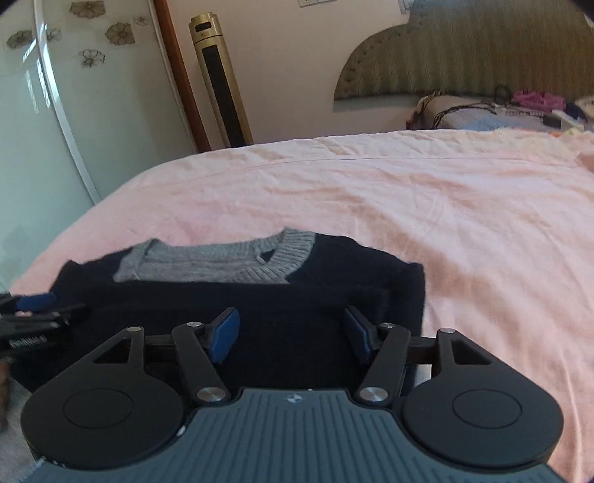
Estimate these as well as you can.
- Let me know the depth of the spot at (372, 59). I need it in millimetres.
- Approximately 881 millimetres.
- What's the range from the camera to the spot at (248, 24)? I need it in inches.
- Roughly 35.3 inches from the viewpoint.
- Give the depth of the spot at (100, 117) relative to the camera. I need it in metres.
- The depth is 0.721 metres.
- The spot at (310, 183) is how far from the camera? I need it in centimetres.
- Maybe 31.9 centimetres.
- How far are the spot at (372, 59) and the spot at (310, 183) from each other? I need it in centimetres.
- Estimated: 92.9 centimetres.
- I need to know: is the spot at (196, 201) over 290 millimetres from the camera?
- Yes
